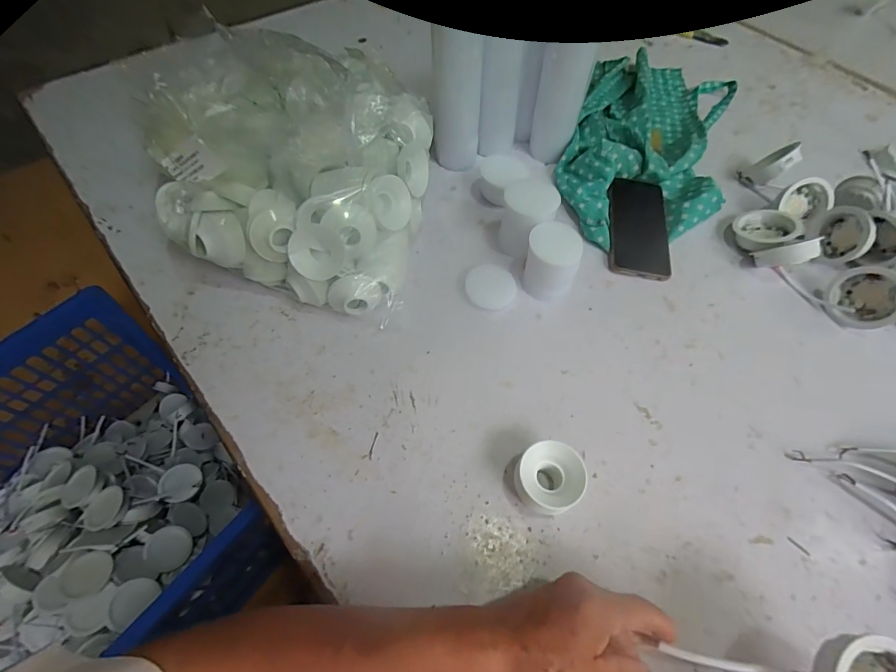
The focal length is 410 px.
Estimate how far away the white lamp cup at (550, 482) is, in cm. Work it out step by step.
Opposite edges: (550, 440), (550, 515)
True size: about 6.8 cm
Size in pixels = 515 - 440 = 75 px
Distance = focal length * true size / size in pixels = 410 * 6.8 / 75 = 37.2 cm
